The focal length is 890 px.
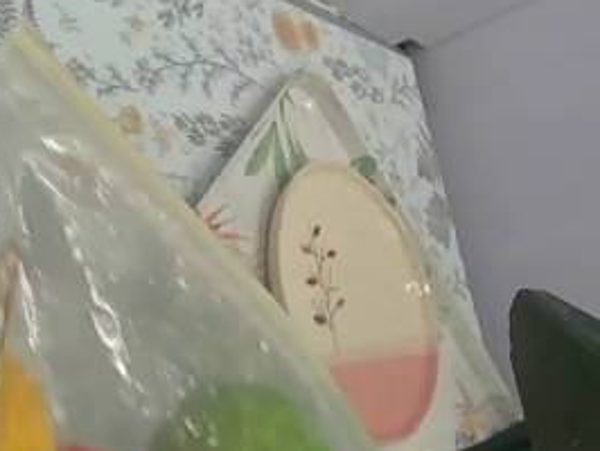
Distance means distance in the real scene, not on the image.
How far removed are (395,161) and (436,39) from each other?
0.21 m

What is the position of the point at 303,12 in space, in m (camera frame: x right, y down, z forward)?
(0.002, -0.182, 0.751)

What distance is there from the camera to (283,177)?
63.3 centimetres

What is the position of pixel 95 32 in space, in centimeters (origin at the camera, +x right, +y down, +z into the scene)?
(-12.0, -11.3, 51.2)

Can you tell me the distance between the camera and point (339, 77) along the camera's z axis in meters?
0.77

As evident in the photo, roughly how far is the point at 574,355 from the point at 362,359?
51.7 centimetres

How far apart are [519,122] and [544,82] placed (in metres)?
0.05

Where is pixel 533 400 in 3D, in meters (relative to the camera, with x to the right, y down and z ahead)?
(0.036, 0.027, 0.141)

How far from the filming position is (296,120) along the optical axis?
676 mm

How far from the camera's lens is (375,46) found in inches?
34.13

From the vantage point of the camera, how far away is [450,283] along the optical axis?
0.85 metres

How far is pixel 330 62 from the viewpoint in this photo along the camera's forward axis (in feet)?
2.52

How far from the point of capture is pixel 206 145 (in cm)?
57.4

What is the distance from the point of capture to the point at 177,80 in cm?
56.6

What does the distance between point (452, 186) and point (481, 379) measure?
0.22m

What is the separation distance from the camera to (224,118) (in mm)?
601

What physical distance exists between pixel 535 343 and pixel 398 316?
1.841ft

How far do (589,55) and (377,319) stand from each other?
1.303ft
